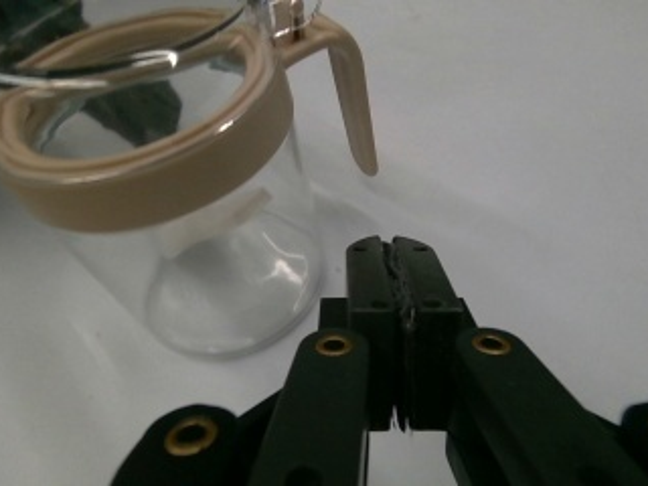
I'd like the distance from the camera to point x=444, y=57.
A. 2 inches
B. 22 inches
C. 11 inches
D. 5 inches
C.
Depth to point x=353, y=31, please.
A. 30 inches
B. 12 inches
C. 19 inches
B.
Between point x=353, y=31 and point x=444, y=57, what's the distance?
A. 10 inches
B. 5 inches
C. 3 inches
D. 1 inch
C.
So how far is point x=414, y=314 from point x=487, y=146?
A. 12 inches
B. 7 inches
B.
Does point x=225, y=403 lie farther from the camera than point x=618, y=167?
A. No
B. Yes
A.
